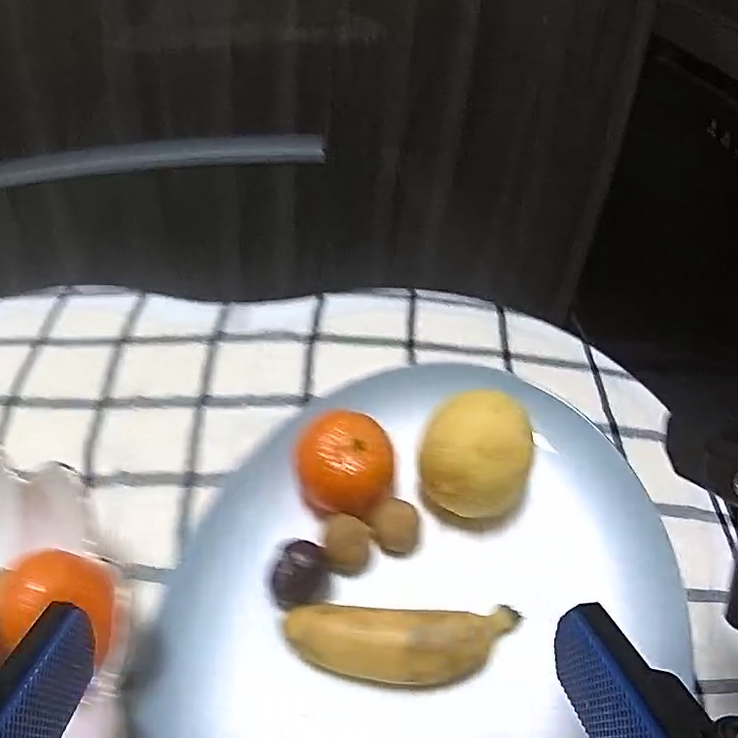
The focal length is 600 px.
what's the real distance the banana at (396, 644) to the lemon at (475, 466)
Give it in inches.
3.3 in
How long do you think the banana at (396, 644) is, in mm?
82 mm
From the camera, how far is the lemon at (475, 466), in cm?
25.1 cm
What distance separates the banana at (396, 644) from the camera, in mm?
218 mm
